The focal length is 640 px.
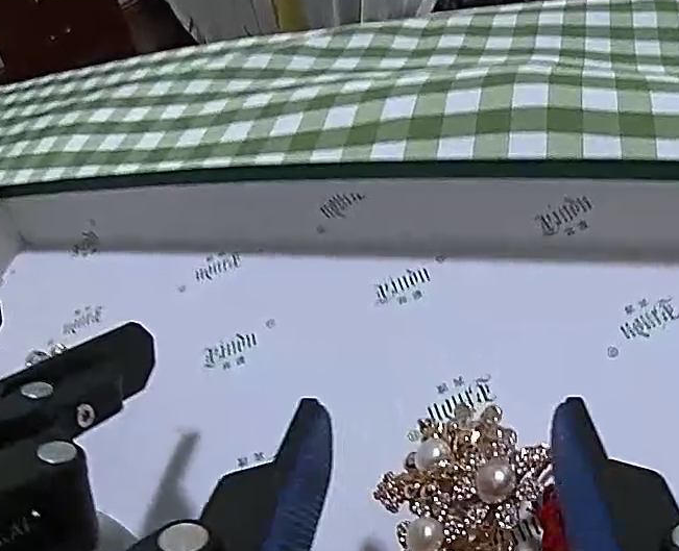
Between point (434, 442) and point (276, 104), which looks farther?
point (276, 104)

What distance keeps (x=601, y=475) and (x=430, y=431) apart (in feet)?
0.250

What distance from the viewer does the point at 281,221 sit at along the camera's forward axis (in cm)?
22.5

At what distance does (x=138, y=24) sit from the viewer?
6.856 ft

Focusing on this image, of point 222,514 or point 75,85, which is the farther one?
point 75,85

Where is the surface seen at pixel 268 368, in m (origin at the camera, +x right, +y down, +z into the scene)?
(-0.022, 0.028, 0.196)

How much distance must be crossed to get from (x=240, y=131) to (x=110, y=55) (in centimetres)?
196.2

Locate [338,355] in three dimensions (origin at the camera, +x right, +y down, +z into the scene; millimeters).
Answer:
(-1, 24, 192)

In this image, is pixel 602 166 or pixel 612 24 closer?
pixel 602 166

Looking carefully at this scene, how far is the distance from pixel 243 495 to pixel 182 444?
0.098m

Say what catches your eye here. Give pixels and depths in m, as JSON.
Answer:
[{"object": "gold pearl brooch", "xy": [467, 508], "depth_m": 0.135}, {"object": "white-lined box", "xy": [401, 222], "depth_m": 0.208}]

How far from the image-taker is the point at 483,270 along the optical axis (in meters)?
0.200

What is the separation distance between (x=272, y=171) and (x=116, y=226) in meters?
0.084

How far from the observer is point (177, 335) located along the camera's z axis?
0.710ft

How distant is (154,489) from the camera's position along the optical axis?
0.175 metres

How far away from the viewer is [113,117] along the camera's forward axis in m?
0.368

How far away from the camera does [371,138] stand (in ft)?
0.882

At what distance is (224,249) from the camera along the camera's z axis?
0.241 meters
